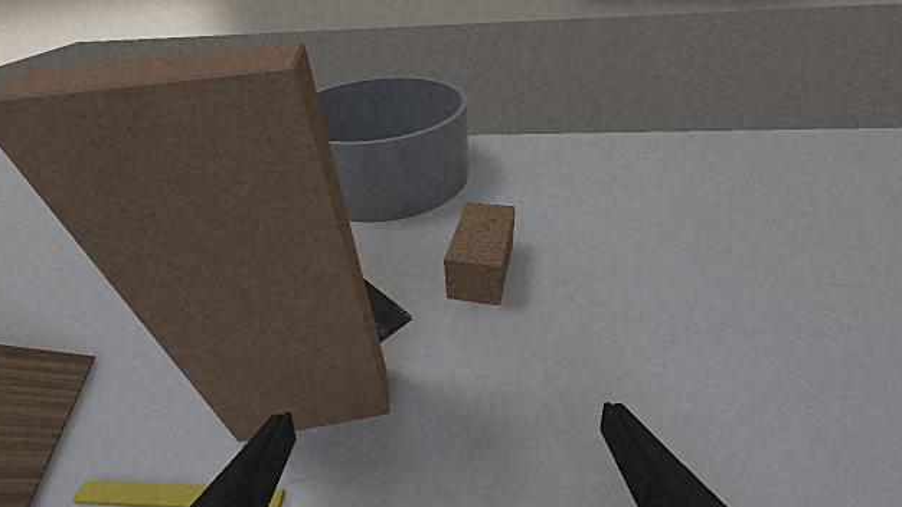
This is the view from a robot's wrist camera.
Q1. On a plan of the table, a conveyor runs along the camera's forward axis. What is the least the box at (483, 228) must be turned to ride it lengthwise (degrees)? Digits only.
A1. 16

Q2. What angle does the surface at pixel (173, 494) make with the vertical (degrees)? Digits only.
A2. 90

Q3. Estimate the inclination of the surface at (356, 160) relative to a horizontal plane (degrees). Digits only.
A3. 90

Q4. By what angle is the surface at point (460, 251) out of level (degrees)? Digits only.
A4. 0

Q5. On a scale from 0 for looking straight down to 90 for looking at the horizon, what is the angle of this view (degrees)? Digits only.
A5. 51

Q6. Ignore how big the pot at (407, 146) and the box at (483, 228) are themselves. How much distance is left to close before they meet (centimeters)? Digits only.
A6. 5

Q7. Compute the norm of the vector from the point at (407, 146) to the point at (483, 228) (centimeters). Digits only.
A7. 9

